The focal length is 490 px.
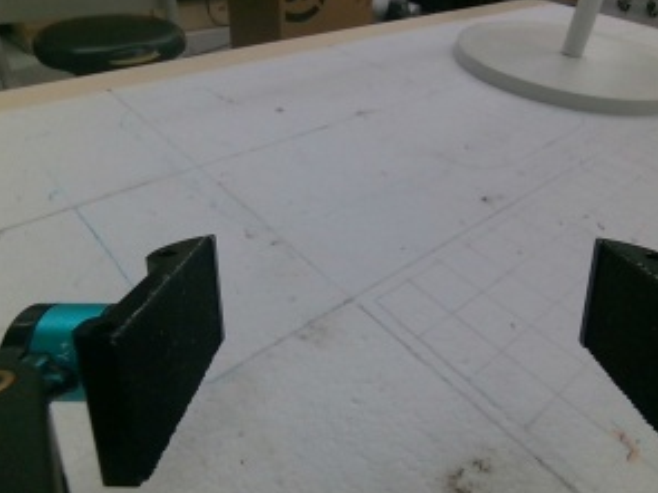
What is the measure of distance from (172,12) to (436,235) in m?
1.90

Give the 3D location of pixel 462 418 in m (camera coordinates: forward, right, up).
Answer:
(0.154, 0.043, -0.055)

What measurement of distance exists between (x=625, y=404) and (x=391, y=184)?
150mm

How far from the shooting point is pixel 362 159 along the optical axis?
28.1 cm

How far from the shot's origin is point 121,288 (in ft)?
0.63

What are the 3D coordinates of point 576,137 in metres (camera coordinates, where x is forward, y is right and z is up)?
(0.319, 0.169, 0.074)

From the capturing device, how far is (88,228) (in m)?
0.22

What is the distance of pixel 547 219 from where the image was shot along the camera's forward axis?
24.1cm

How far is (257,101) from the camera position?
33.7 cm

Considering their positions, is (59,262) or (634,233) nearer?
(59,262)

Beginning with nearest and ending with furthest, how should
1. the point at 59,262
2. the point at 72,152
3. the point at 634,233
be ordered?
the point at 59,262
the point at 634,233
the point at 72,152

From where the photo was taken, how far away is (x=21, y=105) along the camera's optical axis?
31.5 cm

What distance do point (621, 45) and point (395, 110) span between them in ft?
0.96

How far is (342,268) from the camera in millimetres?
206

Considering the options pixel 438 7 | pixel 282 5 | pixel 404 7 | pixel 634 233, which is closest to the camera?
pixel 634 233

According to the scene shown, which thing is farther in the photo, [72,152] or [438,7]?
[438,7]

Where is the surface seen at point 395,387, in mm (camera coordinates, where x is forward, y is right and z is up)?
(162, 23, -47)

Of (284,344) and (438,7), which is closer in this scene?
(284,344)

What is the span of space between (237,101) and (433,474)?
10.76 inches

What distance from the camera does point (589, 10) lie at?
397mm

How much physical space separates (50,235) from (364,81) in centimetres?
25.3

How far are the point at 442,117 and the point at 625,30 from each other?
0.40 metres

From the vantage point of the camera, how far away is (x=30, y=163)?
26.1 centimetres
